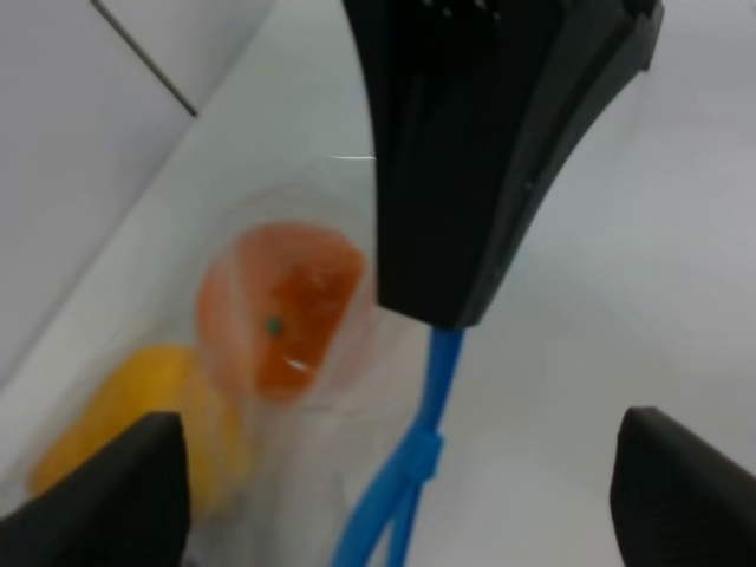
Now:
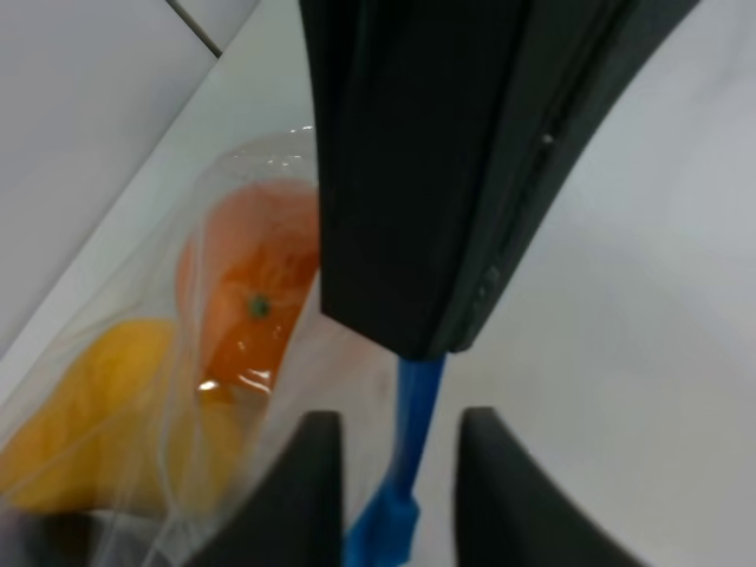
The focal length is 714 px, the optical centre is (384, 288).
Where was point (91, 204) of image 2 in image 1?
[80, 254]
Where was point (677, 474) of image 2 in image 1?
hidden
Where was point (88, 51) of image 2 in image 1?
[78, 113]
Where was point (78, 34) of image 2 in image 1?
[70, 98]
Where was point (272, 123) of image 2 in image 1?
[253, 175]
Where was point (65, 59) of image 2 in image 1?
[58, 121]
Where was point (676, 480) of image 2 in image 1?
hidden
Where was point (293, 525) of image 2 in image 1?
on the gripper
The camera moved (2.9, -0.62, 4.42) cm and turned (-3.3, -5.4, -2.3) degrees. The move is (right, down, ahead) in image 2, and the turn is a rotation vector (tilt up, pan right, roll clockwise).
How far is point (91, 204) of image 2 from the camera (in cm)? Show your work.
Match in image 1: (80, 254)
Lens distortion: small
Corrected for the turn = (80, 254) rotated by (3.3, 5.4, 2.3) degrees = (158, 204)
Shift in x = 158 - 91 = 67 px
Pixels from centre = 158 - 384 = -226 px
Depth = (focal length * move right - pixels from centre * move ahead) / shift = (714 * 2.9 - (-226) * 4.42) / 67 = (2070.6 - (-998.92)) / 67 = 3069.52 / 67 = 45.8 cm
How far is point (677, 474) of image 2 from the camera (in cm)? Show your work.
Match in image 1: hidden, so can't triangulate
Depth by eye ≈ 24.1 cm
